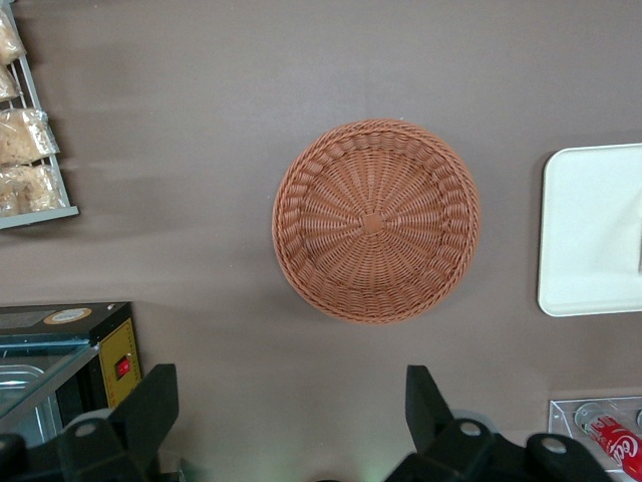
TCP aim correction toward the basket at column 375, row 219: Right by 93 mm / up by 21 mm
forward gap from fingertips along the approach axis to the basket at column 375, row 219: 437 mm
